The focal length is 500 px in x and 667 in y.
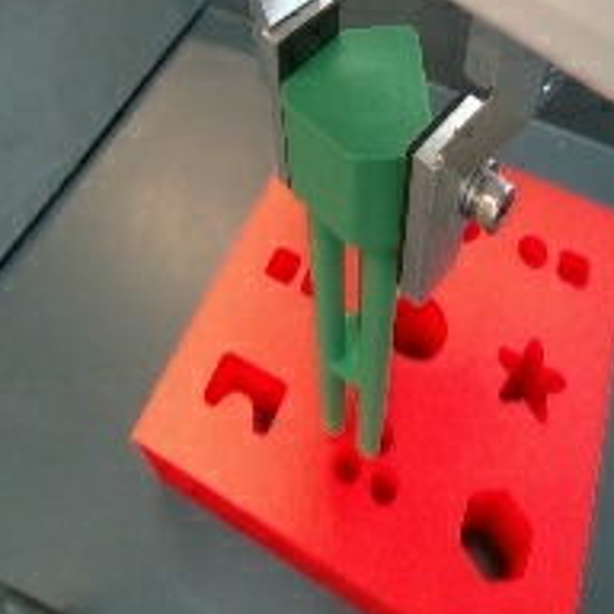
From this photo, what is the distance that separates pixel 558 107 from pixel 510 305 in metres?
0.19

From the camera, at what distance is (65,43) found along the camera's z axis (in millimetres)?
435

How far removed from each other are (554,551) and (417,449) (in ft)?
0.24

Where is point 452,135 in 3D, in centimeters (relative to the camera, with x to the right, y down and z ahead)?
(3.2, -2.8, 10.7)

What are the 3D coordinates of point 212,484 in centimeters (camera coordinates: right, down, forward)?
(-4.8, 6.8, 25.5)

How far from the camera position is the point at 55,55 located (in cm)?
42.9

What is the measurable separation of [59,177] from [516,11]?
0.42m

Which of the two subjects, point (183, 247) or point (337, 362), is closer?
point (337, 362)

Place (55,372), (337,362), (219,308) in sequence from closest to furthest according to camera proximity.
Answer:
(337,362), (219,308), (55,372)

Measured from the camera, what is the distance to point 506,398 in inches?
11.73

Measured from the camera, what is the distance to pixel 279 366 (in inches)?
11.08

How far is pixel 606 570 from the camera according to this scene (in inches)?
10.48

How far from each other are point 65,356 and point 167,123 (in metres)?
0.18

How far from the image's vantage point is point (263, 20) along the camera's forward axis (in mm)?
128

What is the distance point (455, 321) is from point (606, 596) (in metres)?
0.14

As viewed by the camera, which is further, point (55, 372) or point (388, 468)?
point (55, 372)

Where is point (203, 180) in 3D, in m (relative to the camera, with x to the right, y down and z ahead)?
(-0.085, -0.078, 0.416)

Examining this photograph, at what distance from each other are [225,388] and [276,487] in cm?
6.4

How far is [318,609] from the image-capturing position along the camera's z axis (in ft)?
0.89

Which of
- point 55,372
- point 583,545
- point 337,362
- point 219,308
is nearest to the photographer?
point 337,362

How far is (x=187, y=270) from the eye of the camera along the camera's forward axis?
37.8 centimetres

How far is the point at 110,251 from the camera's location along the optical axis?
39.0 centimetres

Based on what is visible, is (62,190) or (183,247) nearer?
(183,247)
